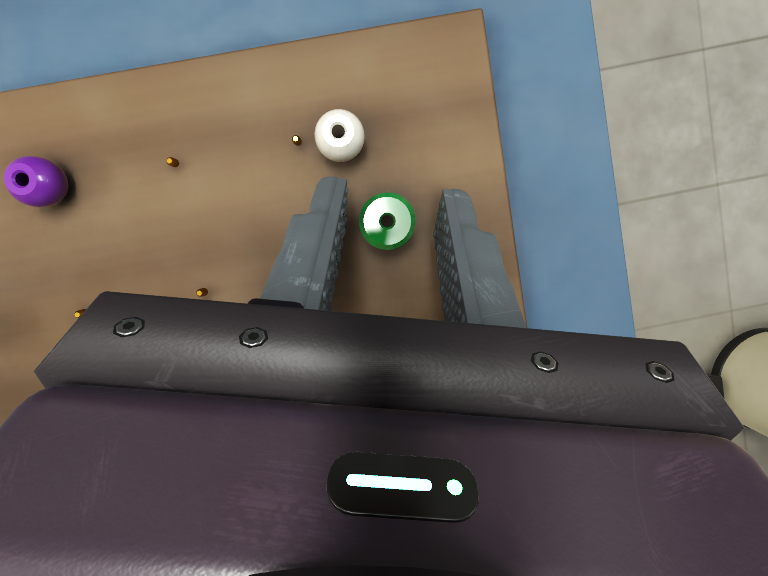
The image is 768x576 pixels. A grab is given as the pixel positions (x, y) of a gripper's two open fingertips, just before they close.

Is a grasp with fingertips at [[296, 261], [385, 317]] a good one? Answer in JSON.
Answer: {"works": false, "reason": "misses"}

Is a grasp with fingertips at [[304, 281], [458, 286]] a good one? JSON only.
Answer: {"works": false, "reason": "misses"}

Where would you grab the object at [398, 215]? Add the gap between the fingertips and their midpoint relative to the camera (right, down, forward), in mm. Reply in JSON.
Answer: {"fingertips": [[343, 190], [431, 250]], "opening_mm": 45, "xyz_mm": [2, -28, 179]}

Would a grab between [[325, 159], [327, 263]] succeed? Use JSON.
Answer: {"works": false, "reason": "finger_hits_object"}

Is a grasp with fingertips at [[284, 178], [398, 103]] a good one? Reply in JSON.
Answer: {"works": true}

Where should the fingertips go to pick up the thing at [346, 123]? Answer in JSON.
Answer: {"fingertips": [[292, 157], [389, 125]]}

